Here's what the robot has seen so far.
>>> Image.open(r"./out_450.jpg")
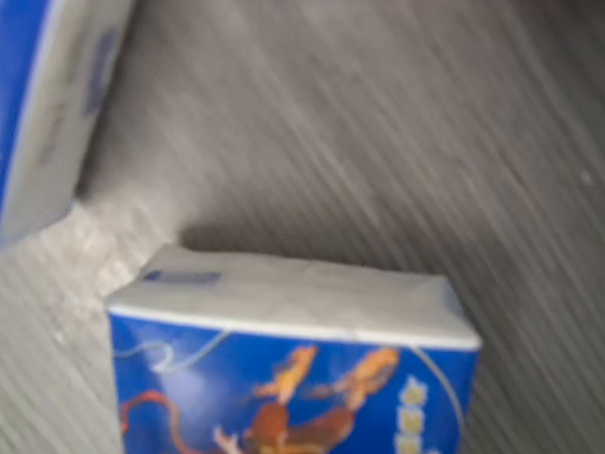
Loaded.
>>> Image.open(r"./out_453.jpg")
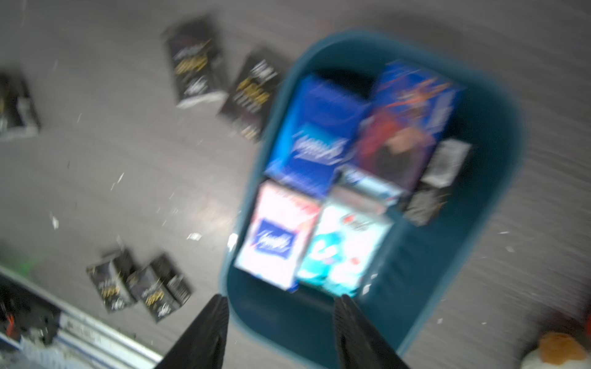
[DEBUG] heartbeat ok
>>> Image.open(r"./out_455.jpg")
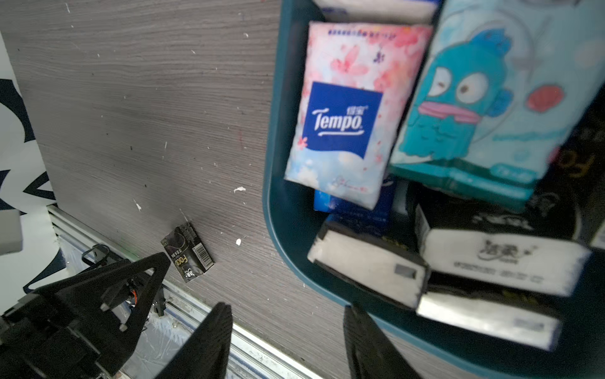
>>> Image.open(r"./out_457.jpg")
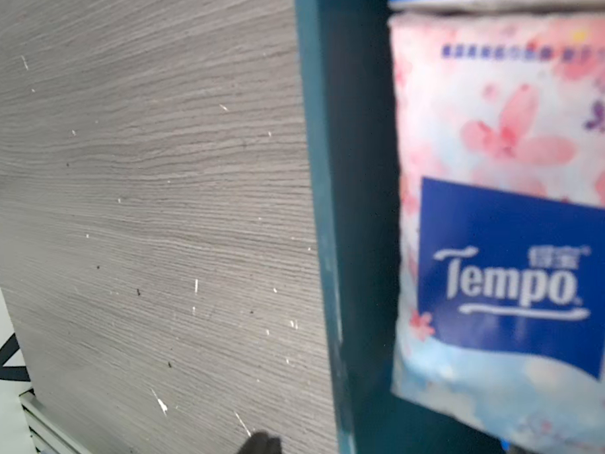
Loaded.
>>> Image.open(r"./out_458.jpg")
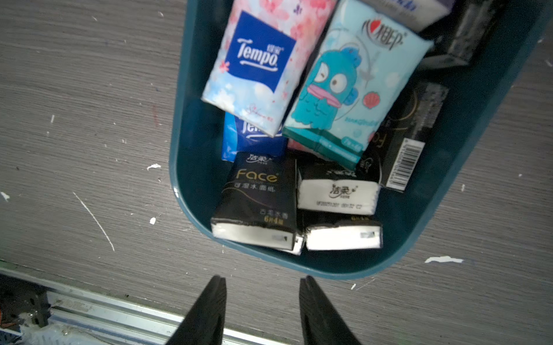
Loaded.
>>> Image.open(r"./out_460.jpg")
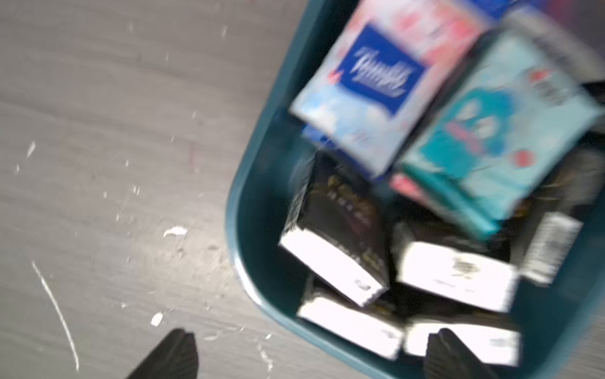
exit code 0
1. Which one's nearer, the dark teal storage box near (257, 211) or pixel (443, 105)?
pixel (443, 105)
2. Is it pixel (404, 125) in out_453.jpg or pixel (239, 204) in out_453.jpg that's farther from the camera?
pixel (239, 204) in out_453.jpg
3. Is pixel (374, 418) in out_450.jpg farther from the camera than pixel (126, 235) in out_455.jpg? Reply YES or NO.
NO
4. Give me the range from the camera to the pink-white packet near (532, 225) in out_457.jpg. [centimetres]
6.3 centimetres
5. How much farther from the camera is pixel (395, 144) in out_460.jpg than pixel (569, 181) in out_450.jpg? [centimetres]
6.1 centimetres
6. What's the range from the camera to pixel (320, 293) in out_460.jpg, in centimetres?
16.6 centimetres
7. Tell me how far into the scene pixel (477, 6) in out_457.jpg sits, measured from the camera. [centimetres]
6.0 centimetres
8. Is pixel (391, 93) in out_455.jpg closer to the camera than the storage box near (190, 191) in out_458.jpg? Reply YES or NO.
YES
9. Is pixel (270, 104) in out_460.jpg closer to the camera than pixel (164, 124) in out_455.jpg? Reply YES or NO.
YES
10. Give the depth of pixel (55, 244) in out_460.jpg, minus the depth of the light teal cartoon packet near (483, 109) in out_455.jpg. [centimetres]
18.1 centimetres
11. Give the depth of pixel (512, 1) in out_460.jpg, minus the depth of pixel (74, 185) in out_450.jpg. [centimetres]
4.3 centimetres
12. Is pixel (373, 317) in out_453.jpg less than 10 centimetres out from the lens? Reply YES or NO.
NO
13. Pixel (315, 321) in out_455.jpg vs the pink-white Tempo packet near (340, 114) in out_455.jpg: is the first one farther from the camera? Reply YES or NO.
YES
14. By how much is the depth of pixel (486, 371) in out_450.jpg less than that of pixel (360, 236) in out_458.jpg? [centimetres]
3.2 centimetres
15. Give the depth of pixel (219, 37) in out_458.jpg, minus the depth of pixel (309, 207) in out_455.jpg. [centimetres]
-3.4 centimetres
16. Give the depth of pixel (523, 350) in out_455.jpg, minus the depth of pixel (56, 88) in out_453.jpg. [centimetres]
-15.4 centimetres
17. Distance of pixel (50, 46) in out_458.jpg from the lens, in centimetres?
17.3 centimetres
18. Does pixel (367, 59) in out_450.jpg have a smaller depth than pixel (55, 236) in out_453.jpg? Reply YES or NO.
YES
